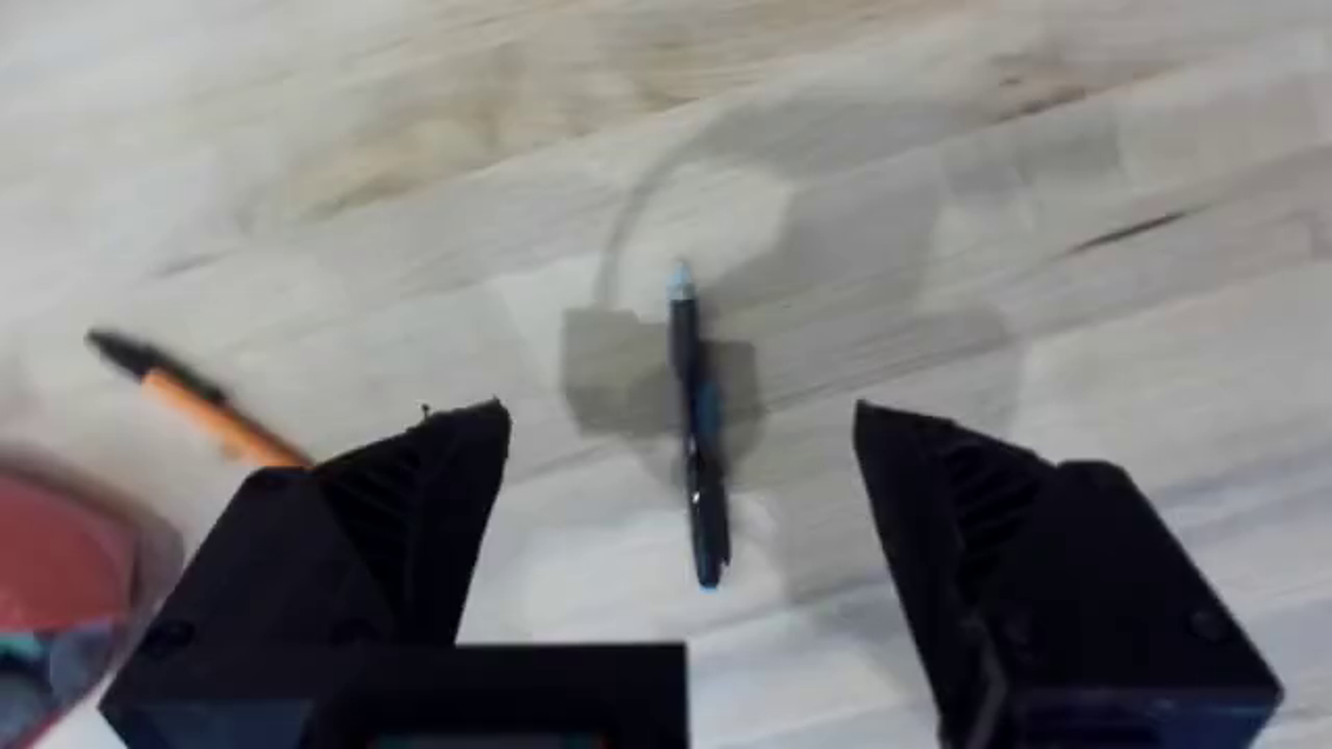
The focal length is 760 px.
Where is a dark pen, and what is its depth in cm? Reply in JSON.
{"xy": [700, 398], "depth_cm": 32.7}
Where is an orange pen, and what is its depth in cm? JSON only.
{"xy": [169, 381], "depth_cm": 33.9}
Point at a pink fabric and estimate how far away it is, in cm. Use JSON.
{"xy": [67, 548], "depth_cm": 33.0}
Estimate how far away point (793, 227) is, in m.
0.321
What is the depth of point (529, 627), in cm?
35.3
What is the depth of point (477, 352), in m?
0.337
